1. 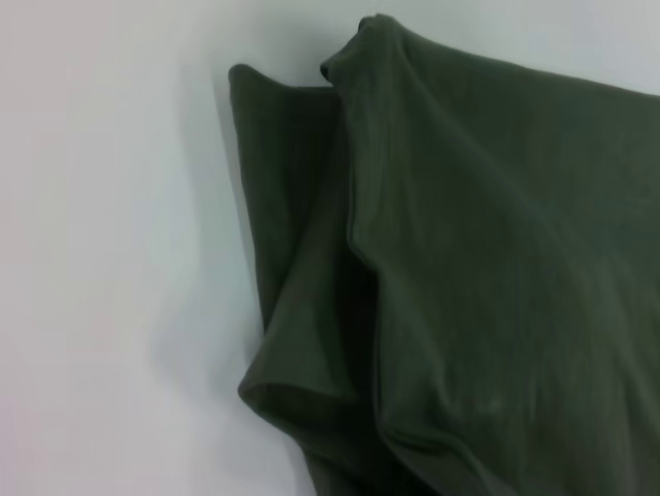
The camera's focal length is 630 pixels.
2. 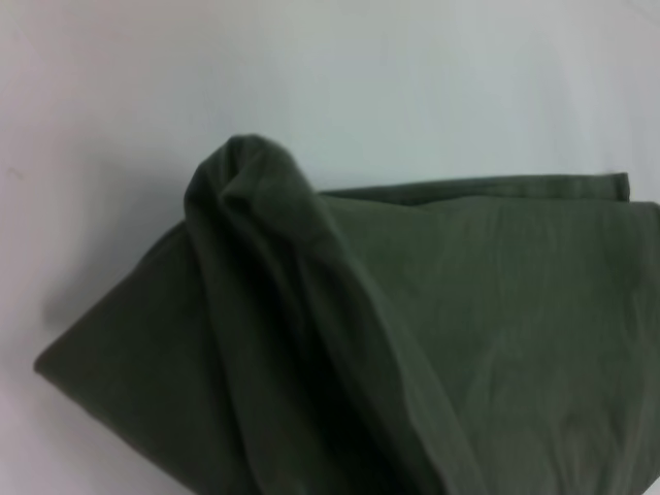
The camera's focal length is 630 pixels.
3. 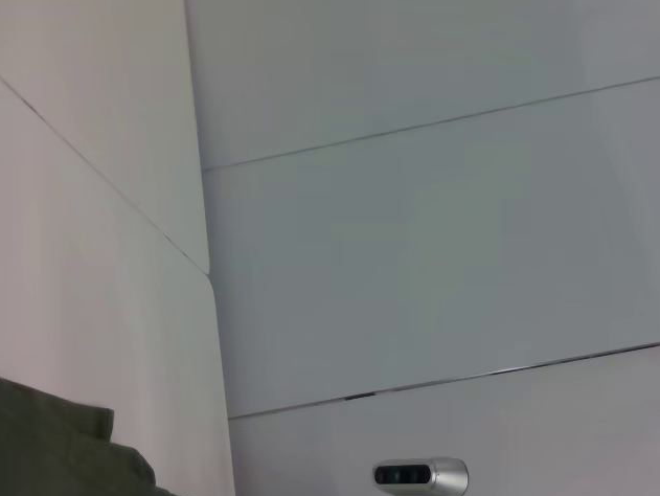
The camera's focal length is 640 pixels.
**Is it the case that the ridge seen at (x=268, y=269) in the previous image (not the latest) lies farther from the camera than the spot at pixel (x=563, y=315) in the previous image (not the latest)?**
no

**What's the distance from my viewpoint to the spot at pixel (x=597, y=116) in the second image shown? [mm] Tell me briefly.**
543 mm.

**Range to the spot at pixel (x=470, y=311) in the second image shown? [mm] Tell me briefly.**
It's 350 mm away.

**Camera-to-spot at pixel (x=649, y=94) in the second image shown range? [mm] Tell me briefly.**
Depth: 652 mm.

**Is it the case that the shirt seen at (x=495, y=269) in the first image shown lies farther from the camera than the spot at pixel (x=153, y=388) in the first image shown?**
yes

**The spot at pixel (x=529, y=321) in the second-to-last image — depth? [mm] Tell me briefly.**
It's 378 mm away.

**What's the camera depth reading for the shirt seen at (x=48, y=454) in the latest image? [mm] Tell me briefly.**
Somewhere near 380 mm.

